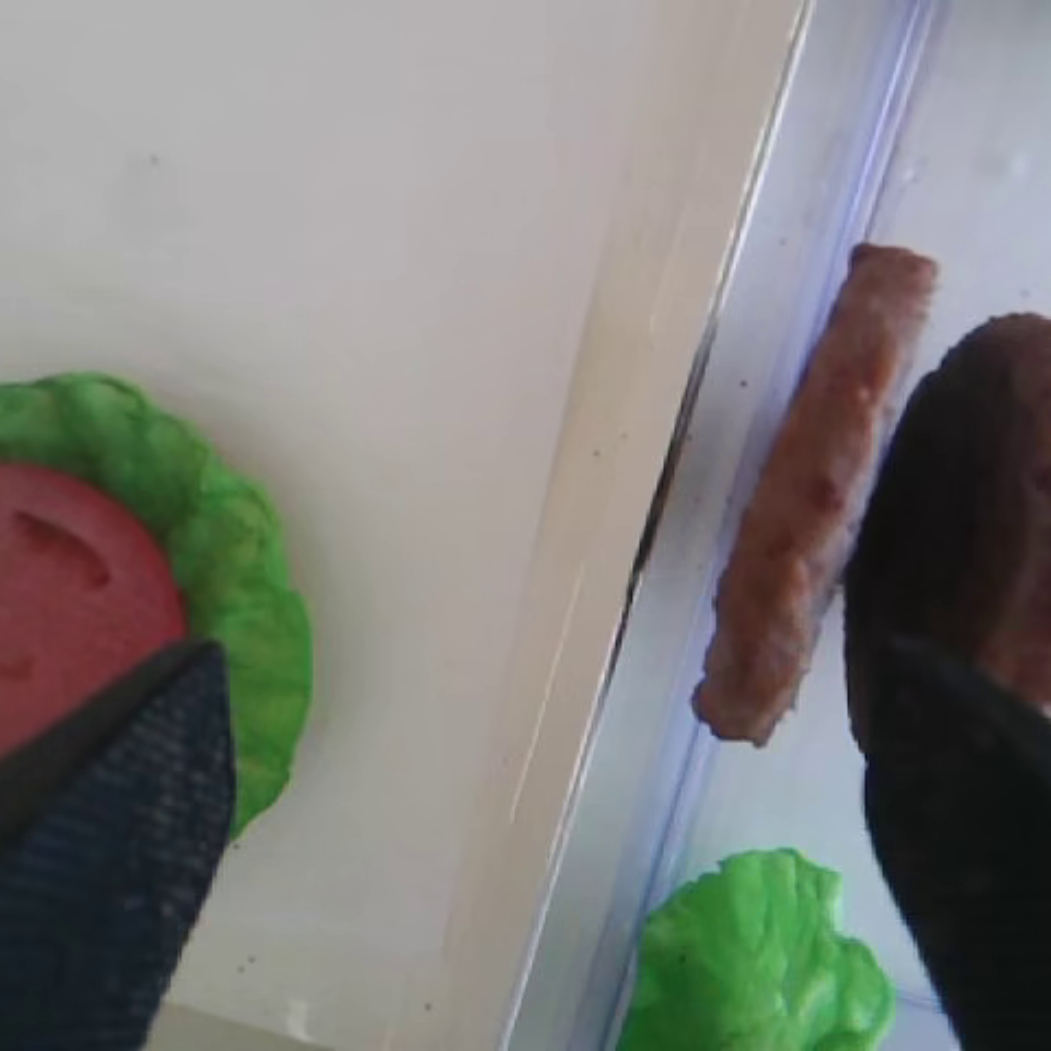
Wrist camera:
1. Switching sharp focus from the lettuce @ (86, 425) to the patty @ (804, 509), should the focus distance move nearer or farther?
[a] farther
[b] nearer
b
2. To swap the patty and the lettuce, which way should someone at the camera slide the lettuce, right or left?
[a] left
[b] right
b
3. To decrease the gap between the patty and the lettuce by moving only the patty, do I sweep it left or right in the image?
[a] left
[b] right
a
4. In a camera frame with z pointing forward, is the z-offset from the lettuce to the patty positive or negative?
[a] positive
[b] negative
b
